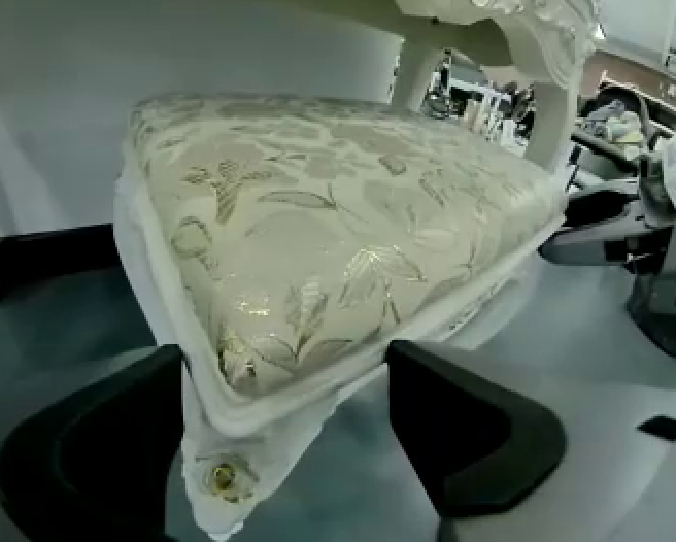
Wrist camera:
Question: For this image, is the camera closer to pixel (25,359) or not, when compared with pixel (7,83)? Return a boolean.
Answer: False

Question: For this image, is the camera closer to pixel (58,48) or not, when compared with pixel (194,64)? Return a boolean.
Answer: True

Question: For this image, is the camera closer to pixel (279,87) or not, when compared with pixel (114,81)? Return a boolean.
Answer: False

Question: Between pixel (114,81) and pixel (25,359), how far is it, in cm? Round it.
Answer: 48

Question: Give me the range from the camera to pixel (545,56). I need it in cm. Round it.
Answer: 28

